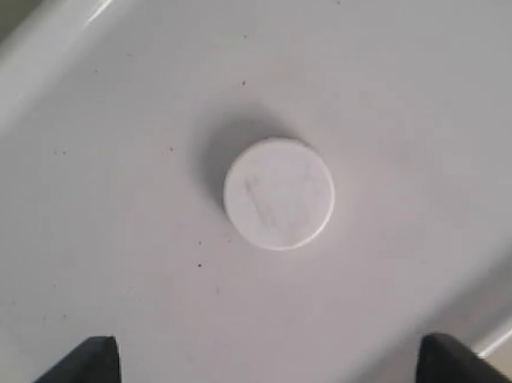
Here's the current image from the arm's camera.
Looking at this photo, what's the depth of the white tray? 207 mm
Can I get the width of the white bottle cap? 40 mm
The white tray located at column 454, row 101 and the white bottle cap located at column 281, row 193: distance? 70 mm
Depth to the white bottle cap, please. 206 mm
